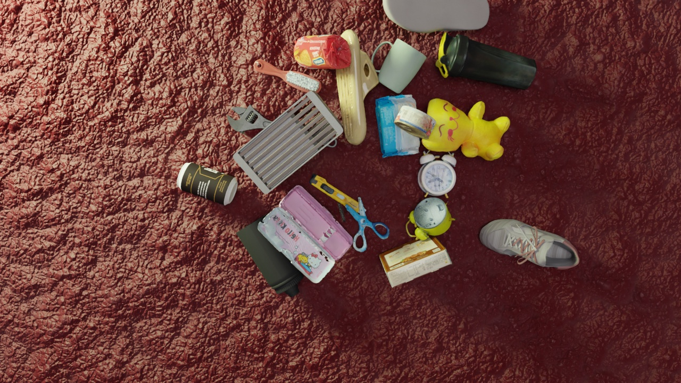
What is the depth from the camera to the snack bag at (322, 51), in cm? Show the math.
Edges: (293, 52), (350, 52)
Actual span parallel to the image plane ≈ 13.0 cm
Apparent span = 350 − 293 = 57 px
Focal length ≈ 490 px
Depth = focal length × actual span ÷ apparent span = 490 × 13.0 ÷ 57 = 111.8 cm
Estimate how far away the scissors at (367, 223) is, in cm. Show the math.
Edges: (359, 197), (383, 239)
Actual span parallel to the image plane ≈ 11.8 cm
Apparent span = √((383 − 359)² + (239 − 197)²) = 48 px
Depth = focal length × actual span ÷ apparent span = 490 × 11.8 ÷ 48 = 120.5 cm
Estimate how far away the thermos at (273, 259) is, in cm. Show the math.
Edges: (246, 226), (295, 295)
Actual span parallel to the image plane ≈ 20.4 cm
Apparent span = √((295 − 246)² + (295 − 226)²) = 85 px
Depth = focal length × actual span ÷ apparent span = 490 × 20.4 ÷ 85 = 117.6 cm
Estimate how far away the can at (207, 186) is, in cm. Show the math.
Edges: (178, 174), (235, 193)
Actual span parallel to the image plane ≈ 14.5 cm
Apparent span = √((235 − 178)² + (193 − 174)²) = 60 px
Depth = focal length × actual span ÷ apparent span = 490 × 14.5 ÷ 60 = 118.4 cm
